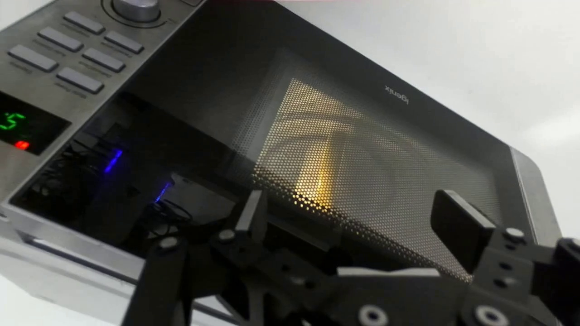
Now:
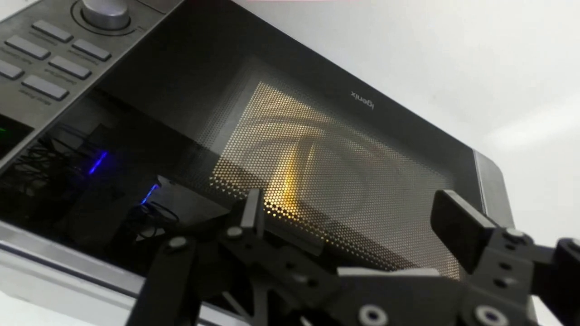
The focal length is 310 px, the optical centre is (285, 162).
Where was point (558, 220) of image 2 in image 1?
out of view
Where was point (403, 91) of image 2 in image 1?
[437, 85]
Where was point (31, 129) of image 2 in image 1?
[69, 123]
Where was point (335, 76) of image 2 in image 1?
[367, 70]
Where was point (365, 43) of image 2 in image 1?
[400, 35]
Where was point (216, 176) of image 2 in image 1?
[257, 173]
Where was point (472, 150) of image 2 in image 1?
[509, 147]
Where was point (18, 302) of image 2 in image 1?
[41, 302]
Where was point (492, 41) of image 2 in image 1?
[538, 31]
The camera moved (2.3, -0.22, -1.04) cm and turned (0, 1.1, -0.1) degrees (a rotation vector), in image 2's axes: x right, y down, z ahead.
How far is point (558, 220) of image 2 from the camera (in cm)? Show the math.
In image 1: out of view, so can't triangulate
Estimated depth ≈ 39.9 cm
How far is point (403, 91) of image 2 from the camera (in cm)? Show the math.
In image 1: (437, 85)
Lens distortion: small
Corrected for the turn = (437, 85) rotated by (0, -1.1, 0.1) degrees = (430, 86)
Shift in x = 430 - 403 = 27 px
Pixels from centre = 430 - 285 = 145 px
Depth = (focal length · move right - pixels from centre · move ahead) / shift = (310 · 2.3 - 145 · (-1.04)) / 27 = (713 - (-150.8)) / 27 = 863.8 / 27 = 32.0 cm
